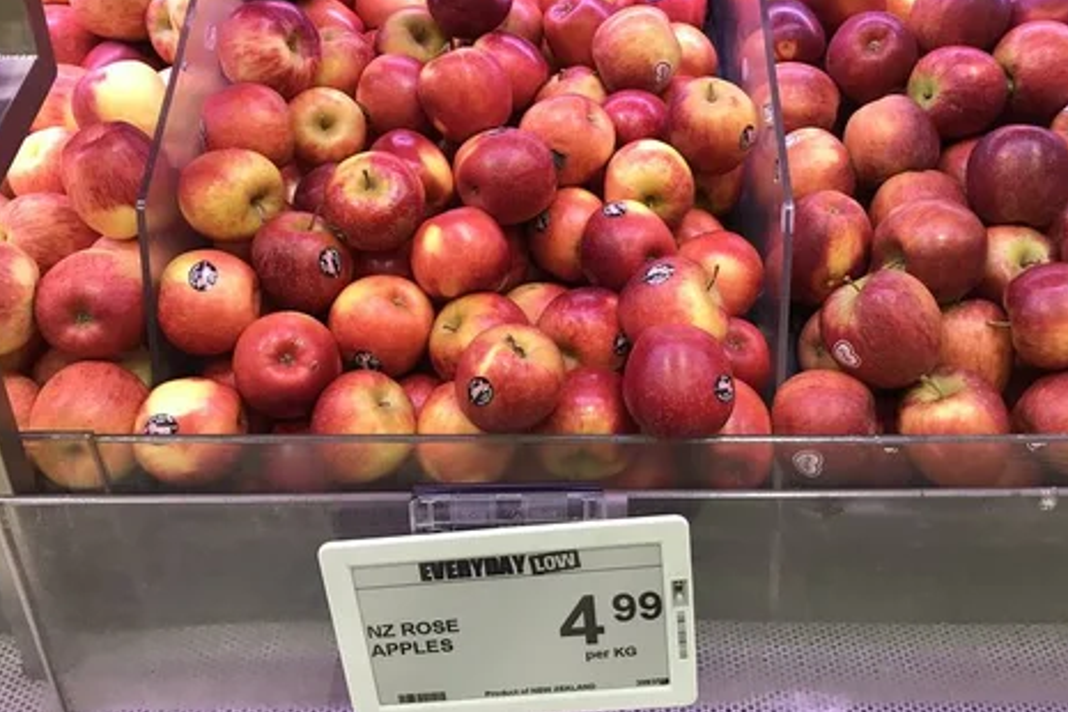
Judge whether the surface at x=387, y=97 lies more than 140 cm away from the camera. no
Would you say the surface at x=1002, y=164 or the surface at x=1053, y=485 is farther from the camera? surface at x=1002, y=164
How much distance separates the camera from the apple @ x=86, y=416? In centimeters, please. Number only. 91.9
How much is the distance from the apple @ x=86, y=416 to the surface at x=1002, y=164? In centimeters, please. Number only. 54.8
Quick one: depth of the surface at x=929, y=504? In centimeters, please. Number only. 84.4
